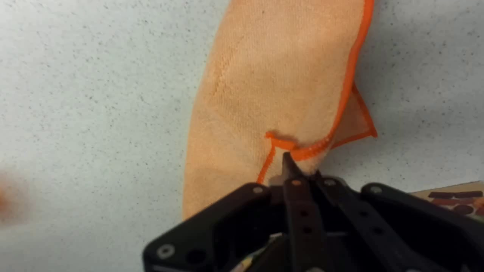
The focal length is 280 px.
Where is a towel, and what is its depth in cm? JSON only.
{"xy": [280, 104], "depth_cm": 25.0}
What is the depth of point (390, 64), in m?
0.239
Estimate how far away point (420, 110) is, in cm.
25.8
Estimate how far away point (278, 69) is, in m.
0.238
